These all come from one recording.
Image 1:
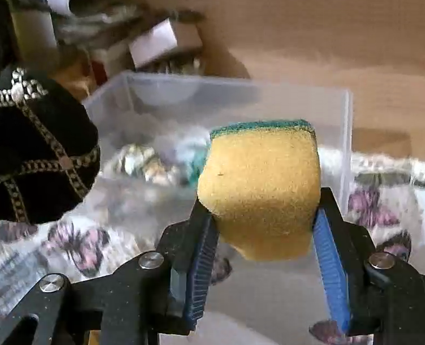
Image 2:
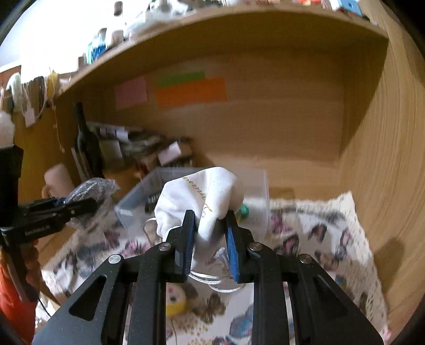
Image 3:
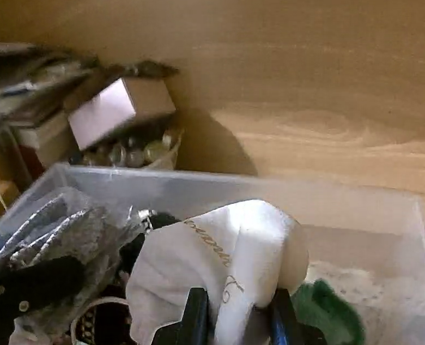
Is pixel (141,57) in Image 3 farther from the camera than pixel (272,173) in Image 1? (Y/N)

Y.

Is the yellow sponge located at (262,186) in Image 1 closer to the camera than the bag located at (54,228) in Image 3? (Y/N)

Y.

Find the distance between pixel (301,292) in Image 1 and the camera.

22.2 cm.

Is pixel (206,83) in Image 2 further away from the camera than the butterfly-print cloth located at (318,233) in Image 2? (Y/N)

Y.

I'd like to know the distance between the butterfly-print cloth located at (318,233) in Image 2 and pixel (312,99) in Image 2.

30.5 cm.

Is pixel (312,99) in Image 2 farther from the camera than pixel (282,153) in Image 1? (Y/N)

Y.

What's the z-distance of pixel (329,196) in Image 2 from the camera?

31.4 cm.

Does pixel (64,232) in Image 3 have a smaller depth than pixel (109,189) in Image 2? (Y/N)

Y.

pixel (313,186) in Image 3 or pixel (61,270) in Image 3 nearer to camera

Pixel (61,270) in Image 3.

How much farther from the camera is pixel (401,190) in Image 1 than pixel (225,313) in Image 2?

12.0 cm.

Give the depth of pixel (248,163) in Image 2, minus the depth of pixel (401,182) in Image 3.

16.3 cm.

